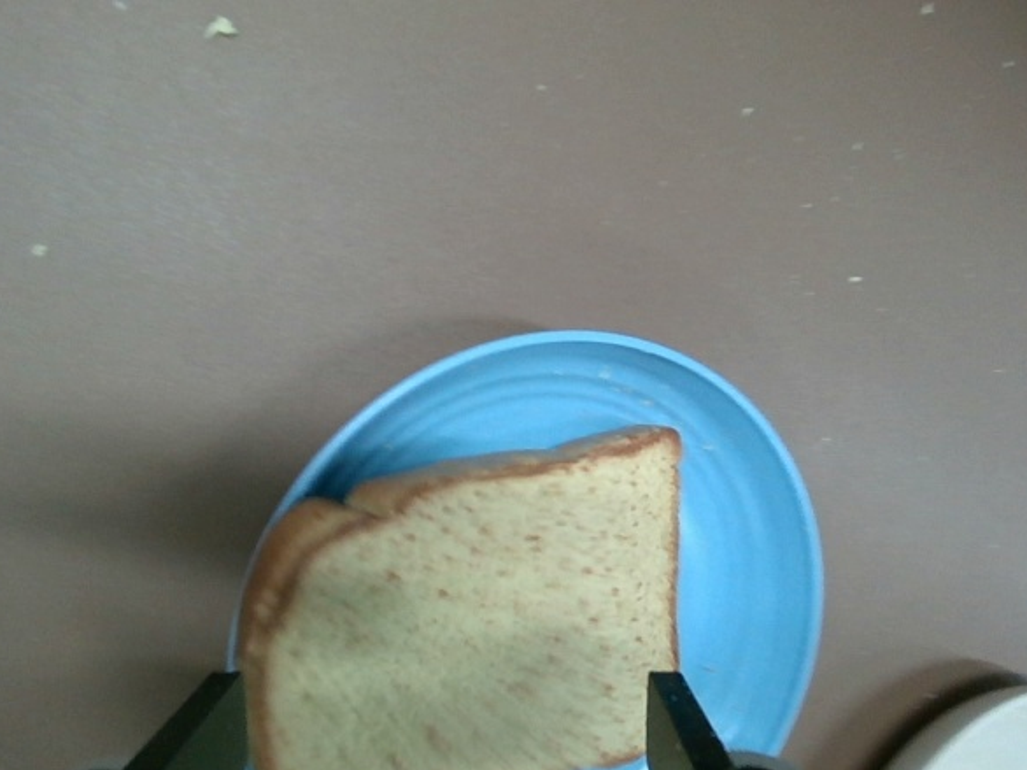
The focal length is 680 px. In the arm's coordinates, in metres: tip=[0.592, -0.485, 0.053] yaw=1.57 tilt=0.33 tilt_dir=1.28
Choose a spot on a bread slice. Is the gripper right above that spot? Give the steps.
Bread slice: at (456, 632)
Where the gripper would land: (427, 643)
Gap right in the picture ~ 0.008 m
Gap up in the picture ~ 0.002 m
Picture right, in the arm's axes = (cos(yaw), sin(yaw)) = (cos(1.57), sin(1.57)) = (0.001, 1.000)
Picture up, in the arm's axes = (-sin(yaw), cos(yaw)) = (-1.000, 0.001)
Move = gap right * picture right + gap up * picture up = 0.008 * (0.001, 1.000) + 0.002 * (-1.000, 0.001) = (-0.002, 0.008) m
Target = tip + move = (0.592, -0.485) + (-0.002, 0.008) = (0.590, -0.477) m
Distance to move = sqrt((-0.002)**2 + 0.008**2) = 0.008 m
Lined up (within 0.02 m)? 0.008 < 0.02, so yes
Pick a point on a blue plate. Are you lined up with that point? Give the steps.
Blue plate: at (538, 390)
Where the gripper would land: (427, 643)
Gap right in the picture ~ 0.044 m
Gap up in the picture ~ 0.064 m
Picture right, in the arm's axes = (cos(yaw), sin(yaw)) = (cos(1.57), sin(1.57)) = (0.001, 1.000)
Picture up, in the arm's axes = (-sin(yaw), cos(yaw)) = (-1.000, 0.001)
Move = gap right * picture right + gap up * picture up = 0.044 * (0.001, 1.000) + 0.064 * (-1.000, 0.001) = (-0.064, 0.044) m
Target = tip + move = (0.592, -0.485) + (-0.064, 0.044) = (0.528, -0.441) m
Distance to move = sqrt((-0.064)**2 + 0.044**2) = 0.078 m
Lined up (within 0.02 m)? 0.078 >= 0.02, so no
